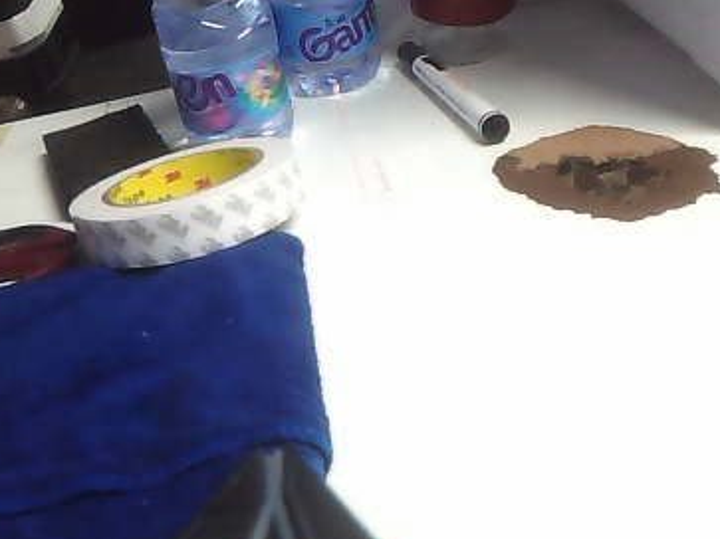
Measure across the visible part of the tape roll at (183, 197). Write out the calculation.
Actual span ≈ 10.9 cm
Edge pixels: (80, 240), (299, 167)
Span in pixels = sqrt((299 - 80)^2 + (240 - 167)^2) = 231 px
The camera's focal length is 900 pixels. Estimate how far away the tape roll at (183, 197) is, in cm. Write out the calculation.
Distance = focal length * actual span / span in pixels = 900 * 10.9 / 231 = 42.5 cm
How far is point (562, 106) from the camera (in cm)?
48.3
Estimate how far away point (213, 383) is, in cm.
32.3
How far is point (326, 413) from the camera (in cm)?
31.9
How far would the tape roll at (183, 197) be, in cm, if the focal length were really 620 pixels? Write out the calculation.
Distance = focal length * actual span / span in pixels = 620 * 10.9 / 231 = 29.3 cm
